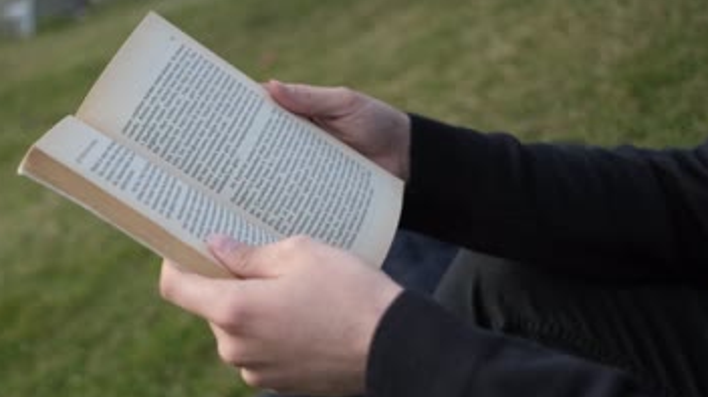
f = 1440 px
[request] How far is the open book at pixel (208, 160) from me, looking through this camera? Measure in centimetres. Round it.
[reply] I'd estimate 76 cm.
